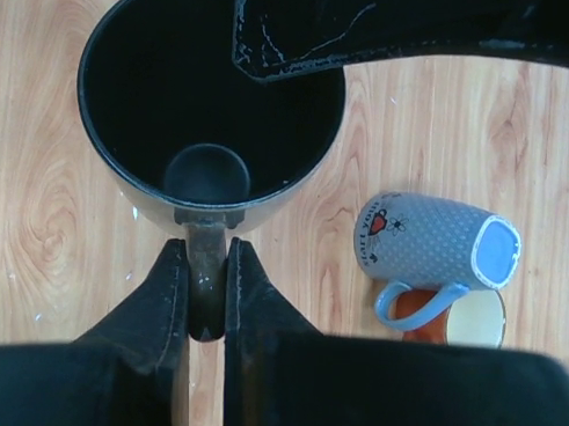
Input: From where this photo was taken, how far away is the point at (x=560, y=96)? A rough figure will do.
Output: About 20 inches from the camera.
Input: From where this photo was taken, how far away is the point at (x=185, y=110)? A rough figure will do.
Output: About 7 inches from the camera.
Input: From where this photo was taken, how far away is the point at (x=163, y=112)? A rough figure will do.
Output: About 6 inches from the camera.
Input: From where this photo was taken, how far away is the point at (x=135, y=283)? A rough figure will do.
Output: About 11 inches from the camera.
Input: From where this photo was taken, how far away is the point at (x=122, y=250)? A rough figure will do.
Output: About 11 inches from the camera.
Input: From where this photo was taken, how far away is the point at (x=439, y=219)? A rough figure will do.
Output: About 13 inches from the camera.
